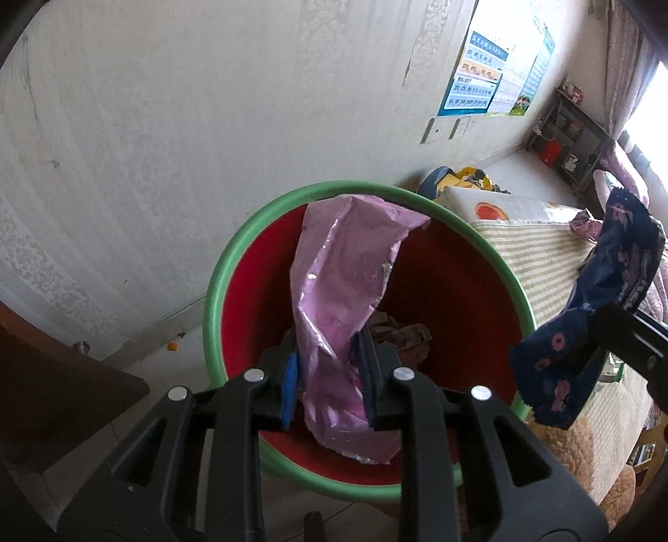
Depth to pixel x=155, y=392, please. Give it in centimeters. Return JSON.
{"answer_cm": 48.4}

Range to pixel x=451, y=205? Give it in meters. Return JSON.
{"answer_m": 0.290}

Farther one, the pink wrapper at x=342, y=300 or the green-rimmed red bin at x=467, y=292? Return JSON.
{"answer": "green-rimmed red bin"}

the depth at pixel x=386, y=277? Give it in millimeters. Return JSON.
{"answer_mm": 108}

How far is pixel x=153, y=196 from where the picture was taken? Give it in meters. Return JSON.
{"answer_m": 0.287}

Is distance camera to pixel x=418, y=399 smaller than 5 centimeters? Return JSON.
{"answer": false}

